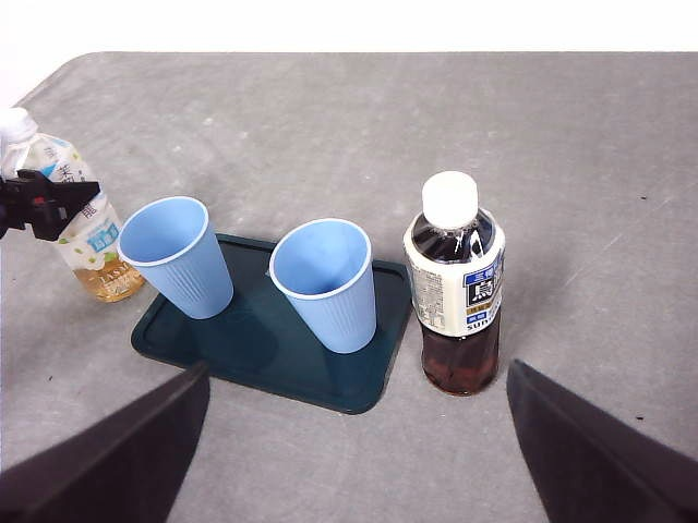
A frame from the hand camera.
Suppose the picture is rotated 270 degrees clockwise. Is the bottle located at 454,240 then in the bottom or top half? Top.
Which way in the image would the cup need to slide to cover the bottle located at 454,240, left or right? Right.
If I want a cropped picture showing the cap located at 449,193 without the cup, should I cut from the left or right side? Left.
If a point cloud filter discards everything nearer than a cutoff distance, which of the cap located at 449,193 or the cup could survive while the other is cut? The cup.
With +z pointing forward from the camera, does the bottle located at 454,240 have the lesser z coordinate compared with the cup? Yes.
